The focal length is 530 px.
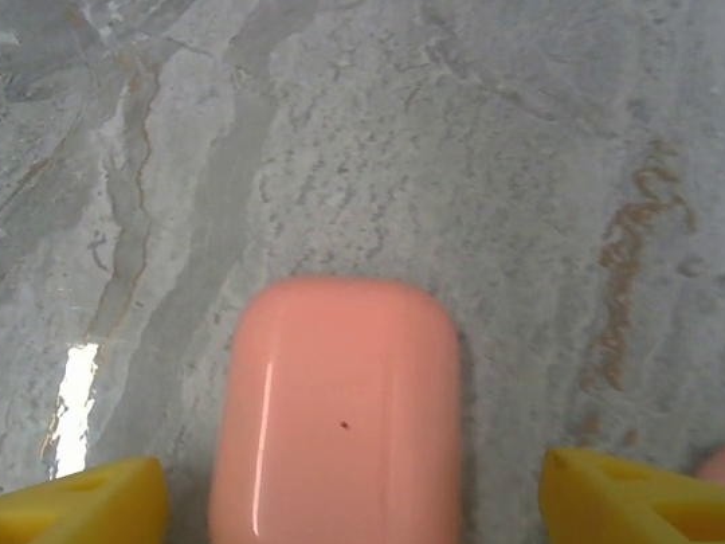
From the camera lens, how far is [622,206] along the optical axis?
0.137 metres

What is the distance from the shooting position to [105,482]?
0.078 meters

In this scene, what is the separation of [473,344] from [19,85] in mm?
130

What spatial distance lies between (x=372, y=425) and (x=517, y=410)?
4.0 cm

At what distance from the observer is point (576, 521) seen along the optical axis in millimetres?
81

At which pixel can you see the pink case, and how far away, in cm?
[337,413], 9.2 cm

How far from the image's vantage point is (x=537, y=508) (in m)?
0.108

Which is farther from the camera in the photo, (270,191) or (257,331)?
(270,191)

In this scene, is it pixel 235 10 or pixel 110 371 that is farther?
pixel 235 10

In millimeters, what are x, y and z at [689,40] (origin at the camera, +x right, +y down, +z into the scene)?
(99, -70, 160)

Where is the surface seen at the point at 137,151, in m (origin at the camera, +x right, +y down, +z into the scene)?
(-0.055, -0.030, 0.127)

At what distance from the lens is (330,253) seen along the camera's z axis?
4.85 inches

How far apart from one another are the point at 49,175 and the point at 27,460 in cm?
6.5

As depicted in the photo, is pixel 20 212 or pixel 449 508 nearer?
pixel 449 508

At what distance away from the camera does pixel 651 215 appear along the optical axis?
0.137 meters

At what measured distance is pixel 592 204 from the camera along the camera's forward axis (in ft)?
0.446

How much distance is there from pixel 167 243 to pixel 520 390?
87mm

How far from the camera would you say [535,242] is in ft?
0.427
